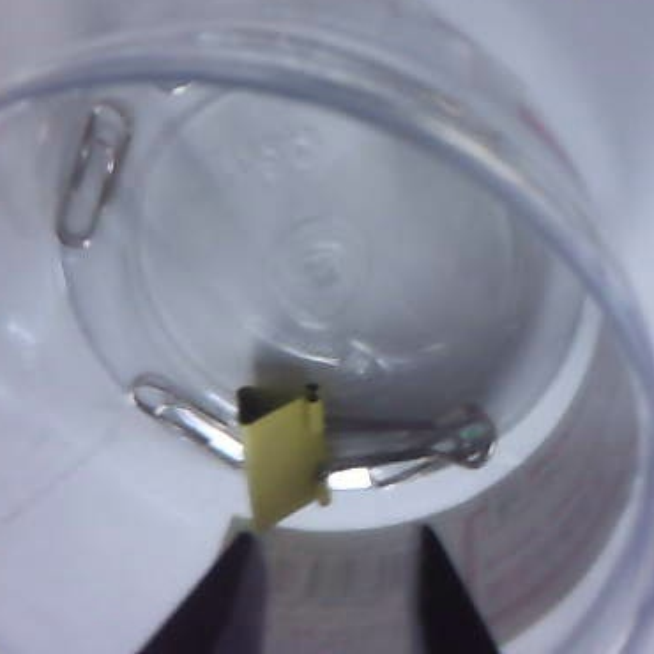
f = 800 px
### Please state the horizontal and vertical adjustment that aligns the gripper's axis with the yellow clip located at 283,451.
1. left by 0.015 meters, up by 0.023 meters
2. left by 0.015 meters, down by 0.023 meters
2

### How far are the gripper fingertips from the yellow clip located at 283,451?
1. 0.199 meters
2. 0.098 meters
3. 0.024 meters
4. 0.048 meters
4

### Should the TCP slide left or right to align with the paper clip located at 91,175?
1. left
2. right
1

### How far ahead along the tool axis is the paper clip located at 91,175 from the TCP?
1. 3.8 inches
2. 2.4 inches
2

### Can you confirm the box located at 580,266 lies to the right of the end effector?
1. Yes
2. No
1

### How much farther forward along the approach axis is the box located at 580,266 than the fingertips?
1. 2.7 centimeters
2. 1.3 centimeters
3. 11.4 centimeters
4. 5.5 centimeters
4

